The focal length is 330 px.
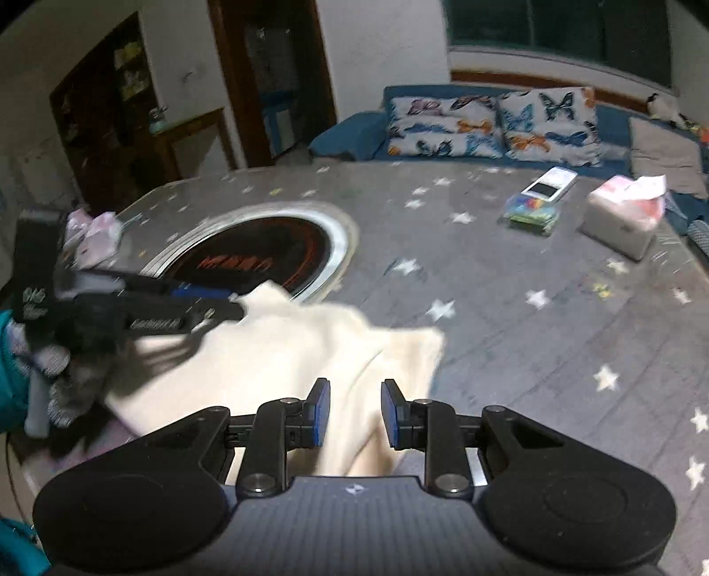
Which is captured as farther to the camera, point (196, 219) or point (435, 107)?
point (435, 107)

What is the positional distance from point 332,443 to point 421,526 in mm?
110

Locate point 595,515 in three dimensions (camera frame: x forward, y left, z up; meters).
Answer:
(0.037, -0.042, -0.036)

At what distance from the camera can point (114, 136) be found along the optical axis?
8.398ft

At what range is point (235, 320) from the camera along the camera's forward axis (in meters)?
0.255

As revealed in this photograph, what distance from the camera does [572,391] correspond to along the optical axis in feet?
0.596

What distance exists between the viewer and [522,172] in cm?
47.2

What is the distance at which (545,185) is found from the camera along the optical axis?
397 mm

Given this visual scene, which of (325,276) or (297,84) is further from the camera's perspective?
(297,84)

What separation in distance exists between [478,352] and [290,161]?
10.554 feet

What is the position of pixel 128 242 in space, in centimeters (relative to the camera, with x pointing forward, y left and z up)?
(51.0, 43.0, 12.1)

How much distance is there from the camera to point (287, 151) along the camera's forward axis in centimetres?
326.7

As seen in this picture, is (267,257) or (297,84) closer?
(267,257)

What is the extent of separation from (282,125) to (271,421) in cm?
368.4

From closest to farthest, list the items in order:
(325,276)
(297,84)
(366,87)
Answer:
(325,276) → (366,87) → (297,84)

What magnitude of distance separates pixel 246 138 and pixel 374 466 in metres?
2.753

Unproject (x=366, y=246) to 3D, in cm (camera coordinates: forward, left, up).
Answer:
(35.2, -1.3, 6.4)

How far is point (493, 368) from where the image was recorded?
0.209 meters

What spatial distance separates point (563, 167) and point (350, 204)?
154.3 centimetres

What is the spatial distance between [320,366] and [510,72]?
8.161ft

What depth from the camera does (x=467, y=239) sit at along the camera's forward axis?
335mm

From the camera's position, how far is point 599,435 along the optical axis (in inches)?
6.01

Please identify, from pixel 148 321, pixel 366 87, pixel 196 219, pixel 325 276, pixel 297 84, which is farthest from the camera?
pixel 297 84
